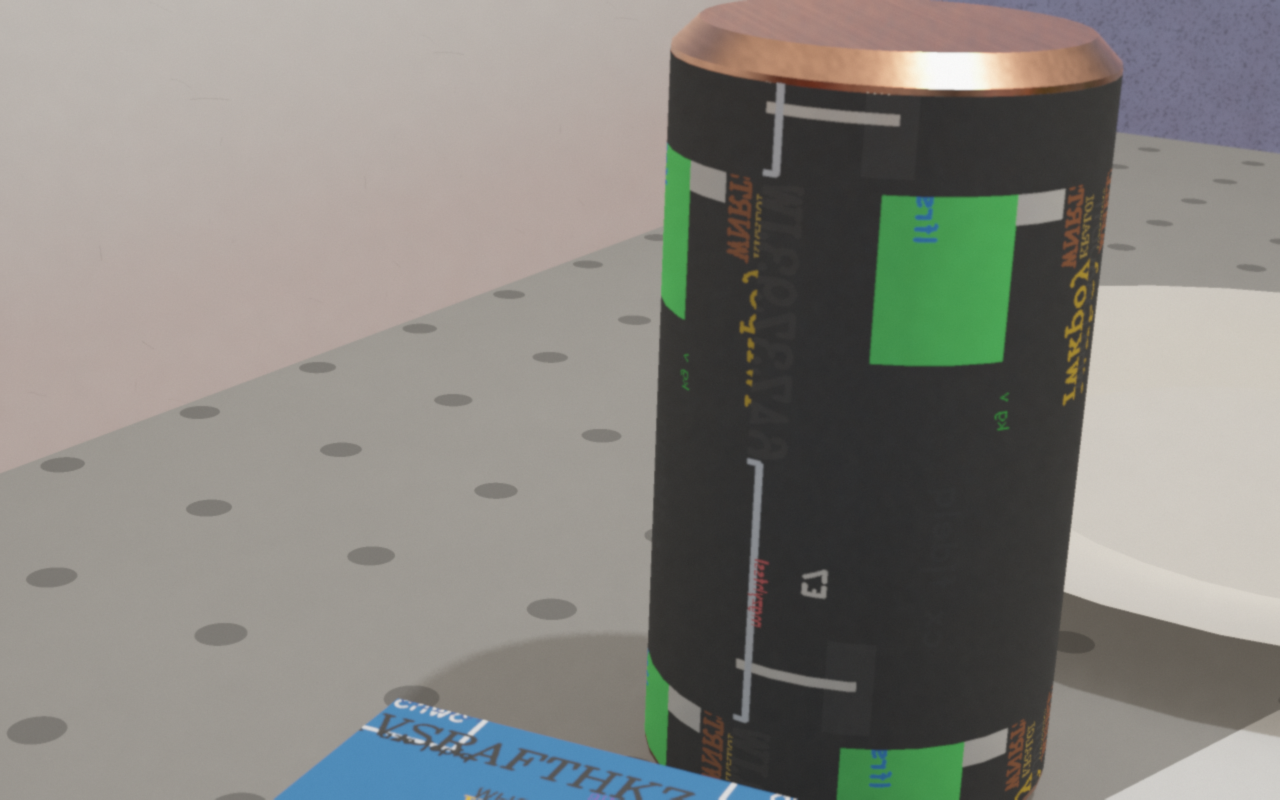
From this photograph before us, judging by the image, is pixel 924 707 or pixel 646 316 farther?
pixel 646 316

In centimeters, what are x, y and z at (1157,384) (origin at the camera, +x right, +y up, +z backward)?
(13.6, 0.4, -50.4)

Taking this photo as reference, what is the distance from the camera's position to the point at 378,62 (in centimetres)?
65.6

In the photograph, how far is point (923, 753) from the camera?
11.23 inches

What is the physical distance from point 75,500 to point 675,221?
7.56 inches

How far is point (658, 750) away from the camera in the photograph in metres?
0.308

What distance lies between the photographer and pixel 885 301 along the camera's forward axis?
262 mm

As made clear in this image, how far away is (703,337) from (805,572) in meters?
0.037

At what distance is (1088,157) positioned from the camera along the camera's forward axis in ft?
0.876

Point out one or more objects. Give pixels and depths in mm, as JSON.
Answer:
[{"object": "can", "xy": [872, 391], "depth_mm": 266}]

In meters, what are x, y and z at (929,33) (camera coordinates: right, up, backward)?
(0.041, 0.052, -0.272)

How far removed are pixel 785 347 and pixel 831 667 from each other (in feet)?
0.159

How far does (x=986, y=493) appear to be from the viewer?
274 millimetres

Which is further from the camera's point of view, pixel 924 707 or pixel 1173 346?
pixel 1173 346

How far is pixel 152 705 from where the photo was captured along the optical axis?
1.087 ft

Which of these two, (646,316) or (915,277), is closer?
(915,277)

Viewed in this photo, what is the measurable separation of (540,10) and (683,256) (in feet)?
1.555

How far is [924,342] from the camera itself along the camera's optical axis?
0.865 feet
